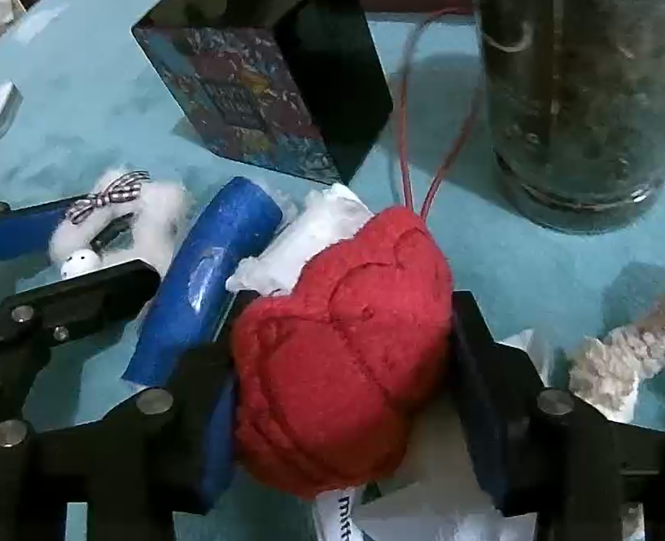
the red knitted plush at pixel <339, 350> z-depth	0.09 metres
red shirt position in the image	No red shirt in this image
